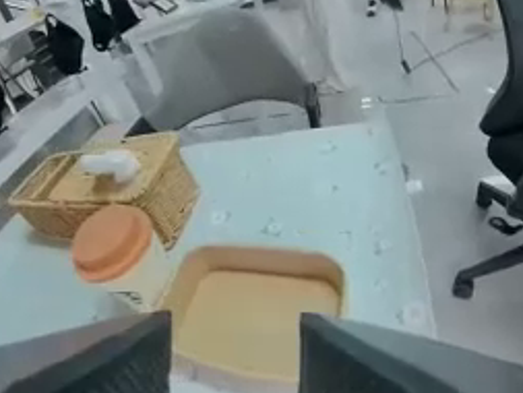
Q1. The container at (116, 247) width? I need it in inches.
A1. 4.0 inches

